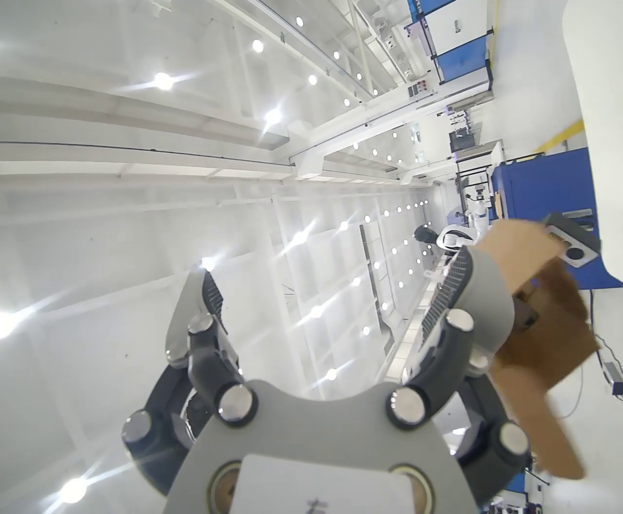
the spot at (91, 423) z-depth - 236 centimeters.
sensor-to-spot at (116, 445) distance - 244 centimeters.
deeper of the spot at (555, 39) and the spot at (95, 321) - The spot at (95, 321).
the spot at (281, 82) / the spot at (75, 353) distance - 548 centimeters.
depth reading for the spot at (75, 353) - 244 centimeters.
